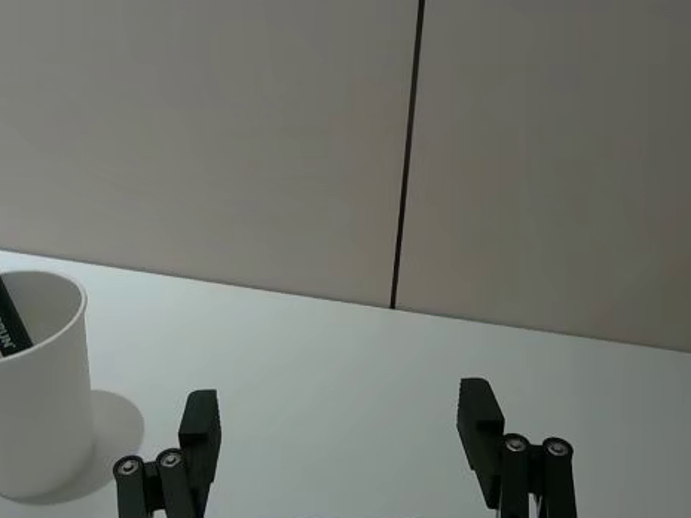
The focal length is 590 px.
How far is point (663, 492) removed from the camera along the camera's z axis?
38.3cm

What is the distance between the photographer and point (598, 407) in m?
0.44

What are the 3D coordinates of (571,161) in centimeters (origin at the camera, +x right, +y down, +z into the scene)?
(16.3, -7.1, 42.5)

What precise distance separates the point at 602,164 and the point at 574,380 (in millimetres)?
166

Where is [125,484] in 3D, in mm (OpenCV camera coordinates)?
(-53, 55, 142)

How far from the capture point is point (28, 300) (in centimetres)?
34.5

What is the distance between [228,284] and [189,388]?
0.446 ft

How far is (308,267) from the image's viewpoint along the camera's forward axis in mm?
521

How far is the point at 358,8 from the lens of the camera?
39.7 cm

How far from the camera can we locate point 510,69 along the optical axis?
39.9cm

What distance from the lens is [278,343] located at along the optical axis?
47.9cm

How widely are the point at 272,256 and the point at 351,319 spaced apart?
0.295 ft

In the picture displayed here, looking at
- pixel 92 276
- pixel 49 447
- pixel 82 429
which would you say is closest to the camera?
pixel 49 447

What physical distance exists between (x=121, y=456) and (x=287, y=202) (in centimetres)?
22.9

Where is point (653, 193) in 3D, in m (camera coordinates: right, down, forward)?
(0.222, -0.048, 0.426)

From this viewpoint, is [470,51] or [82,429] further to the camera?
[470,51]

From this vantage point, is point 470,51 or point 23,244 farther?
point 23,244

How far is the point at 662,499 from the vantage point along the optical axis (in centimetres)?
37.9

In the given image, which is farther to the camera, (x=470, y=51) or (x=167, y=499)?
(x=470, y=51)

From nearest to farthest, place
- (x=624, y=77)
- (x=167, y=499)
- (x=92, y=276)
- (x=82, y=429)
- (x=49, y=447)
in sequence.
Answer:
(x=167, y=499)
(x=49, y=447)
(x=82, y=429)
(x=624, y=77)
(x=92, y=276)

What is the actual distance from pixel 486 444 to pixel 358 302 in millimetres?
375

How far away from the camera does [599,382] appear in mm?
459

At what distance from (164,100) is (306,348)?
23.1 cm
